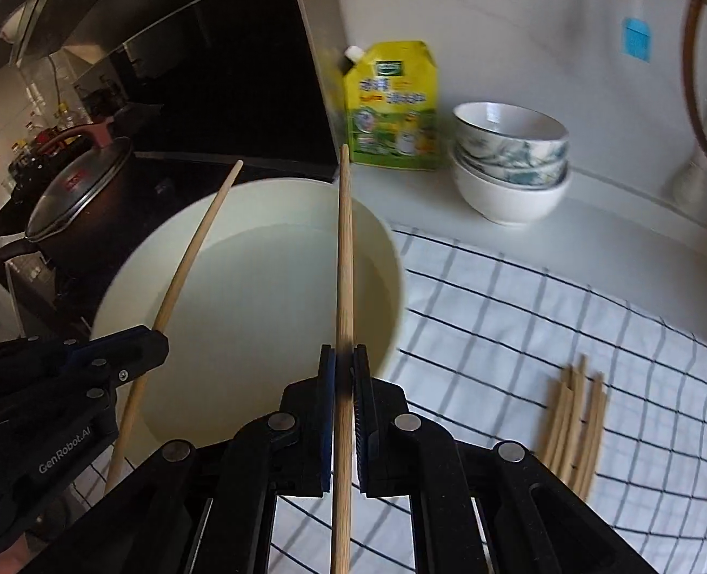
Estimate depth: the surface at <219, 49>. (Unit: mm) 348 millimetres
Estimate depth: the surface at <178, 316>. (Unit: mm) 306 millimetres
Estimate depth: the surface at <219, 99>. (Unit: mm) 430 millimetres
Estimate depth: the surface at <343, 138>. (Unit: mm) 429 millimetres
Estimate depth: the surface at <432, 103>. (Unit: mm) 361 millimetres
